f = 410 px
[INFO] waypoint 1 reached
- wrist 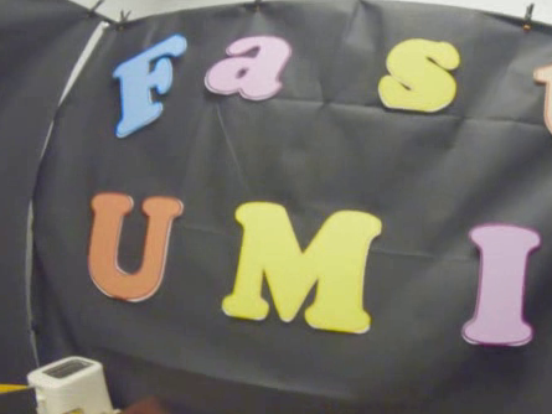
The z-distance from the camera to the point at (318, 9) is 1042 mm.
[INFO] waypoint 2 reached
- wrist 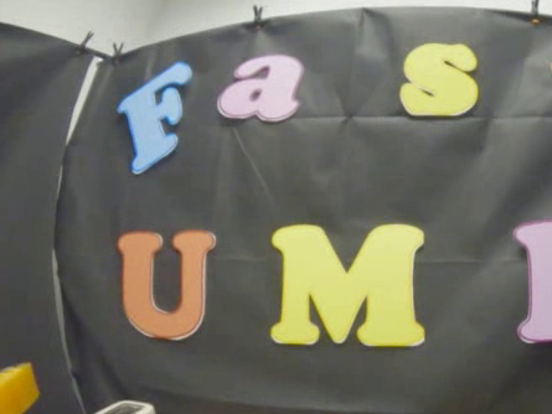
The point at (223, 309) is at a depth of 924 mm.
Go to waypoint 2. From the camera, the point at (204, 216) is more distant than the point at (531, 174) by 253 mm.
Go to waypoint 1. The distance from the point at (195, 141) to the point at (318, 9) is 539 mm.
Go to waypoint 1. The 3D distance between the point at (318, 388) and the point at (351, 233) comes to 403 mm.
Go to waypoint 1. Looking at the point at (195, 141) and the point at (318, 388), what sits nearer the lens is the point at (318, 388).
